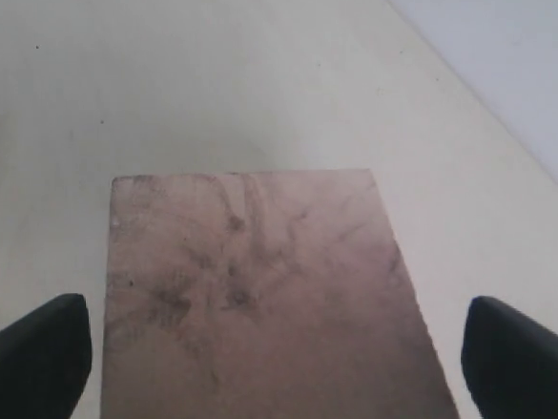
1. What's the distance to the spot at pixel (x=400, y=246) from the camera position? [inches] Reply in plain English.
In camera coordinates, the spot at pixel (x=400, y=246) has a depth of 8.9 inches.
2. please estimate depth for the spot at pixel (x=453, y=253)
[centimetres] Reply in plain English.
The distance between the lens and the spot at pixel (x=453, y=253) is 22.9 centimetres.
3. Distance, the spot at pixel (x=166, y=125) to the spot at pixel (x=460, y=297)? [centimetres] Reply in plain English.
The segment joining the spot at pixel (x=166, y=125) and the spot at pixel (x=460, y=297) has a length of 16.7 centimetres.
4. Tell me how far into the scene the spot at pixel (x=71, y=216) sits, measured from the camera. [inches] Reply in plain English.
The distance between the lens and the spot at pixel (x=71, y=216) is 8.3 inches.
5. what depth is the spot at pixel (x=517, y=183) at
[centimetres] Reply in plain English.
In camera coordinates, the spot at pixel (x=517, y=183) has a depth of 26.0 centimetres.
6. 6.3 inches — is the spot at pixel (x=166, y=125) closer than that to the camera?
No
